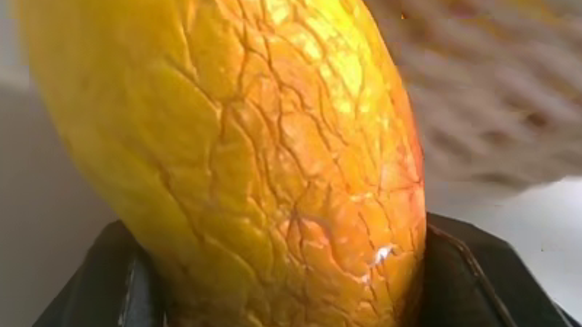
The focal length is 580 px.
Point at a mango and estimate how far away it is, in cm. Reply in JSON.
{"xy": [230, 138], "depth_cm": 6.3}
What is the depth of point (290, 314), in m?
0.069
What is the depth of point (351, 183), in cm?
6.6
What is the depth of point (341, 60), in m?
0.065
